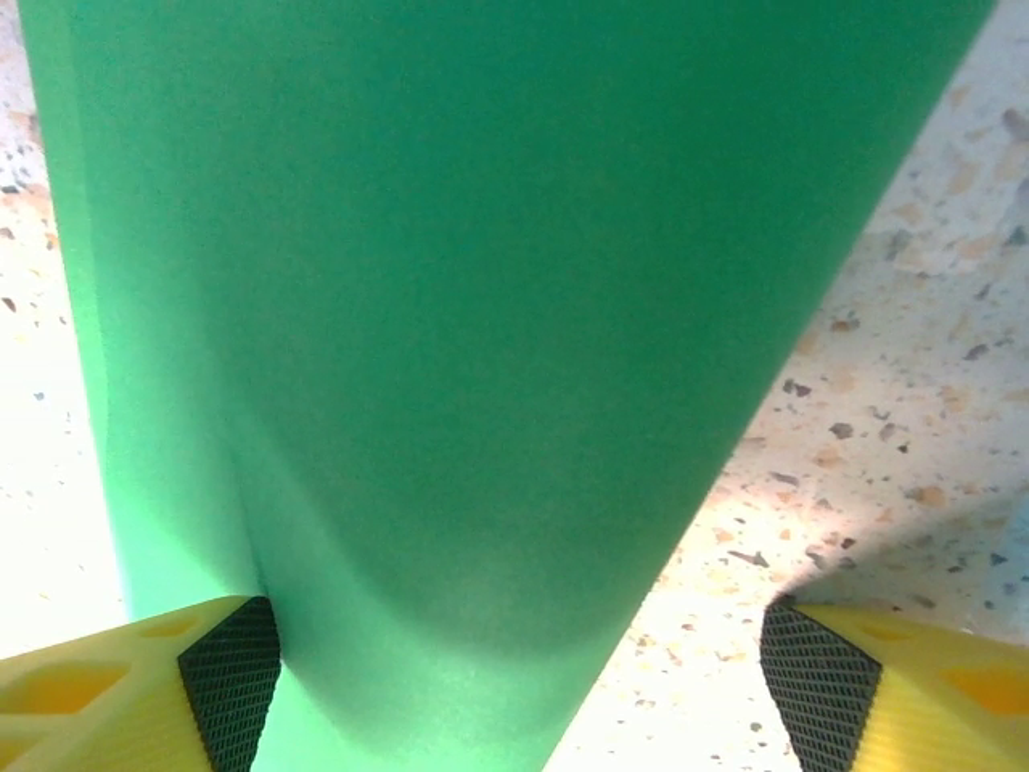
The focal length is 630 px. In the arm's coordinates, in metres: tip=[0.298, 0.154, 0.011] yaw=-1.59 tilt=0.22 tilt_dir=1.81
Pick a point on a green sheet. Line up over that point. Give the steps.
Green sheet: pixel (447, 285)
Where the gripper would land: (526, 625)
Offset right in the picture ~ -0.008 m
Offset up in the picture ~ 0.053 m
Picture right, in the arm's axes = (cos(yaw), sin(yaw)) = (cos(-1.59), sin(-1.59)) = (-0.019, -1.000)
Picture up, in the arm's axes = (-sin(yaw), cos(yaw)) = (1.000, -0.019)
Move = offset right * picture right + offset up * picture up = -0.008 * (-0.019, -1.000) + 0.053 * (1.000, -0.019) = (0.053, 0.007) m
Goal = tip + move = (0.298, 0.154) + (0.053, 0.007) = (0.351, 0.161) m
Length of the move = sqrt(0.053**2 + 0.007**2) = 0.053 m
Lined up before the move (within 0.02 m)? 0.053 >= 0.02, so no
